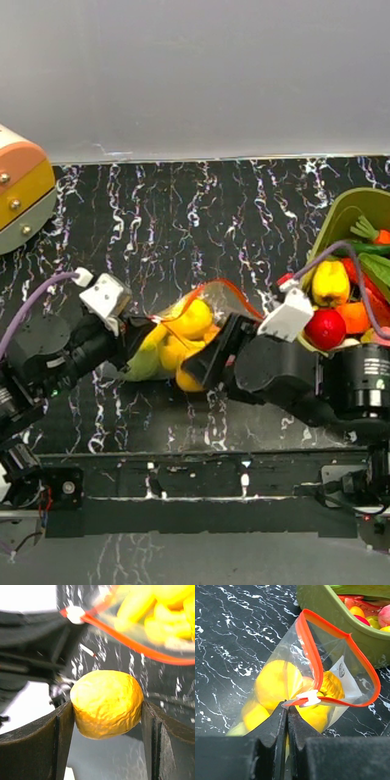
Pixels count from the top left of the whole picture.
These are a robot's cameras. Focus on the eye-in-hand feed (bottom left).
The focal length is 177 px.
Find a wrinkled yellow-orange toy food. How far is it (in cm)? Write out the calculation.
Location: (107, 703)
Endpoints: (74, 710), (143, 695)
Apparent span = √((143 − 74)² + (710 − 695)²) = 71 px
Actual span ≈ 5.3 cm
Distance from the camera = focal length × actual span ÷ apparent span = 177 × 5.3 ÷ 71 = 13.2 cm
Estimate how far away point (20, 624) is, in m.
0.18
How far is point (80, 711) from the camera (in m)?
0.13
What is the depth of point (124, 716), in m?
0.12
